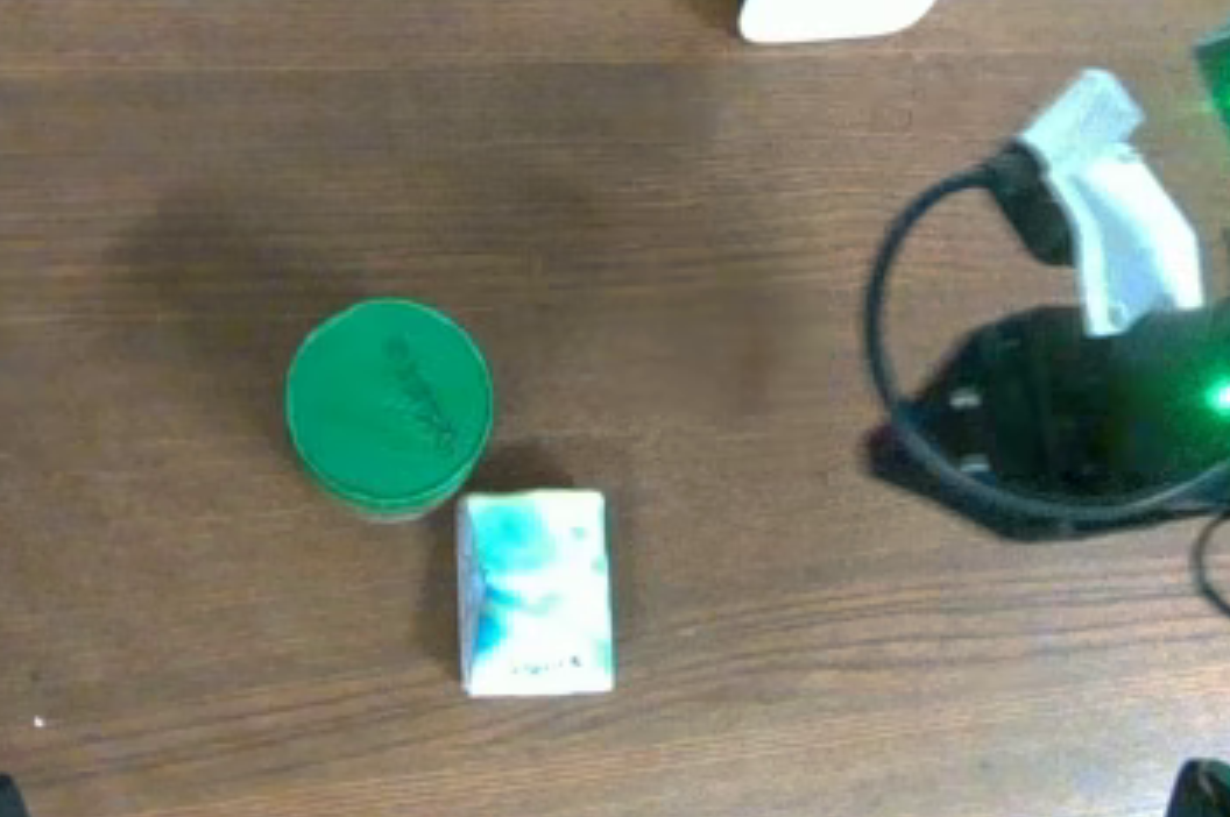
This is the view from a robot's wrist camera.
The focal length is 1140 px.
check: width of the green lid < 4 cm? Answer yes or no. No
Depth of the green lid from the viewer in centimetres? 36.3 cm
